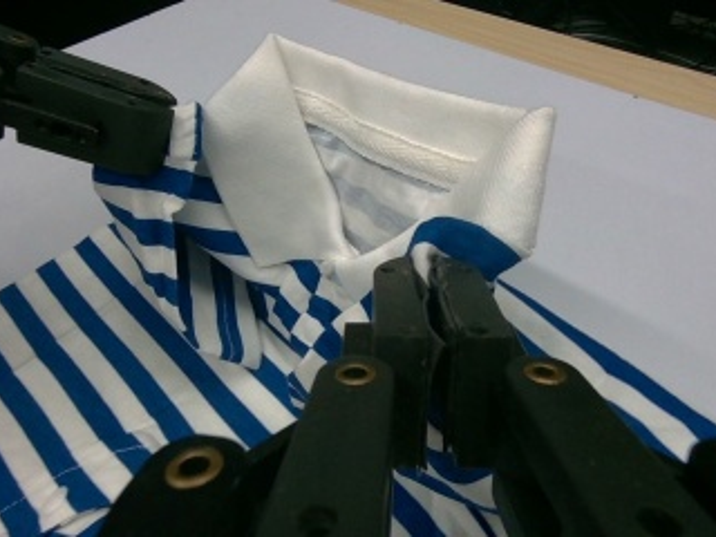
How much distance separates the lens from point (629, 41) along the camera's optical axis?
156.0 centimetres

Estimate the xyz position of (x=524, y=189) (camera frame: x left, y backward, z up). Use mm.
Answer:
(-35, -100, 17)

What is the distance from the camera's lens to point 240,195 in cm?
16.7

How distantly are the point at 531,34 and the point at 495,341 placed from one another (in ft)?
1.41

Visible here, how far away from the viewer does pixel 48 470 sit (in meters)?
0.18

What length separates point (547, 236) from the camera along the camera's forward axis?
23.1 centimetres

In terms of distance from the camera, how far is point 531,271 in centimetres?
21.8

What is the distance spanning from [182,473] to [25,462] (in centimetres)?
16.9

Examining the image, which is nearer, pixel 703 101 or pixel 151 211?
pixel 151 211

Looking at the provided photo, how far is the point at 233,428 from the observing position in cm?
18.3

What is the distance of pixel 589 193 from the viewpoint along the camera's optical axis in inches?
9.71

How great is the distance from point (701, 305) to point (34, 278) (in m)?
0.31

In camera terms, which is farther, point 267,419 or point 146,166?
point 267,419

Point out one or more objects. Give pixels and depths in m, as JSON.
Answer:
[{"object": "collar", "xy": [278, 168], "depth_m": 0.164}]

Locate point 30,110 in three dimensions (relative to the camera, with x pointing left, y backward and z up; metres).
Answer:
(0.093, -0.141, 0.045)

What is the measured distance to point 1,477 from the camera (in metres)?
0.18

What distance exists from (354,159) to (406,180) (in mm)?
25

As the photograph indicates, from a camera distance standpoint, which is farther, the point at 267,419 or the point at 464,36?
the point at 464,36
